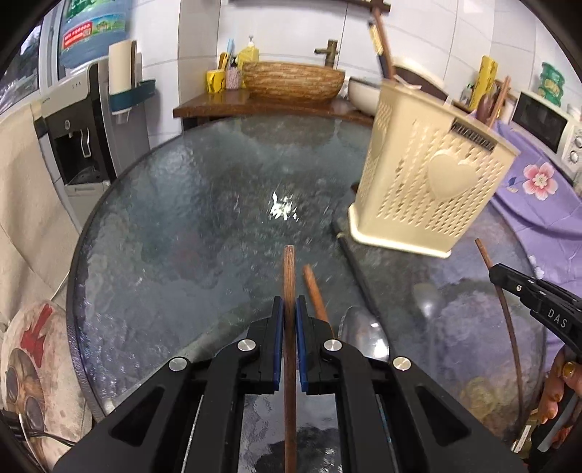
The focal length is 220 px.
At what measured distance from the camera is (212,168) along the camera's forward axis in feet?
0.983

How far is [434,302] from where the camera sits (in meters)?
0.181

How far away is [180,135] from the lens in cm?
39.1

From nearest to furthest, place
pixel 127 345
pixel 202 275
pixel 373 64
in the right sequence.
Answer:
pixel 127 345
pixel 202 275
pixel 373 64

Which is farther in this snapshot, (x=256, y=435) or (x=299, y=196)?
(x=299, y=196)

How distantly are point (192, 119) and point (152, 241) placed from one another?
27.93 inches

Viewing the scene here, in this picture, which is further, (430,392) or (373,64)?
(373,64)

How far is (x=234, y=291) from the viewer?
17.4cm

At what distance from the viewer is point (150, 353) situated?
12.7 cm

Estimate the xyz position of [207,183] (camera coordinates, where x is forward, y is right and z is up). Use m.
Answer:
(0.272, -0.110, 0.081)

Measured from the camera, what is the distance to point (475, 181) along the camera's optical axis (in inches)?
5.66

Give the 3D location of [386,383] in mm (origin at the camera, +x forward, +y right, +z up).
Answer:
(61, 33, -48)

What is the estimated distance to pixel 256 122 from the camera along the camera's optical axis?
0.463 meters

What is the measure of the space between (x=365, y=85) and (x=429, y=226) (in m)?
0.634

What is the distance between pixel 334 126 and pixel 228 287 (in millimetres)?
497

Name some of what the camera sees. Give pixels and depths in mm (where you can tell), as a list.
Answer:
- cream perforated utensil basket (429, 189): 166 mm
- black chopstick (358, 276): 193 mm
- round glass table (152, 233)
- metal spoon (363, 336): 137 mm

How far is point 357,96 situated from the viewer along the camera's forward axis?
2.025ft

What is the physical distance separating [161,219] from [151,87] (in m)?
0.639
